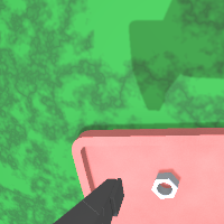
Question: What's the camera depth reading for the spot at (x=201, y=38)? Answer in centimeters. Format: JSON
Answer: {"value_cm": 18.2}

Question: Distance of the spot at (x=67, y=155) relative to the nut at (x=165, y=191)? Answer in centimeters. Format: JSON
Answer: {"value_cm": 7.7}

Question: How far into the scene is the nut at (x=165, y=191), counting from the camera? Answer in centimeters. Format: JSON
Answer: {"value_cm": 22.3}

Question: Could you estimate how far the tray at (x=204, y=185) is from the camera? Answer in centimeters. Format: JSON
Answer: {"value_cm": 21.6}

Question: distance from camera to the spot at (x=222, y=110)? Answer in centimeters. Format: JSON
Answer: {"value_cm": 19.4}

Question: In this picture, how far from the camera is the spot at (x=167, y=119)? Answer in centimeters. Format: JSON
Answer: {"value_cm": 20.8}

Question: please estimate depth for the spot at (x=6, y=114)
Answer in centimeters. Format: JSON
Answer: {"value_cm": 25.0}

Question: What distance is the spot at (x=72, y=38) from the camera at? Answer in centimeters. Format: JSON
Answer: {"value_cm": 20.8}

